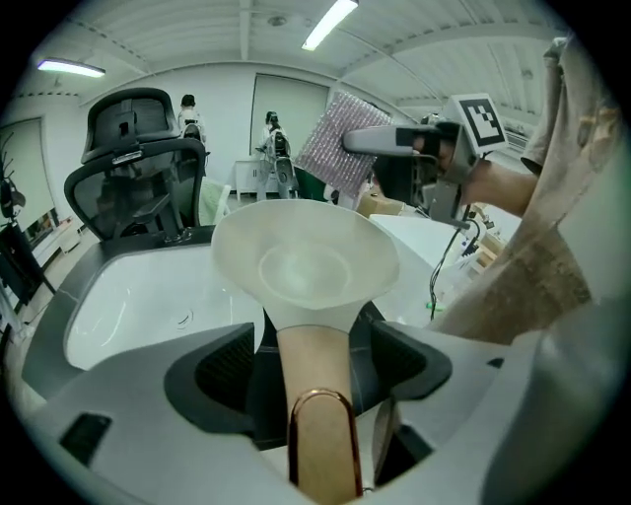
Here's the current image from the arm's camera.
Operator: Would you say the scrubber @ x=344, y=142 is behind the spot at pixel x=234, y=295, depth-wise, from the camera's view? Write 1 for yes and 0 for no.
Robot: 0
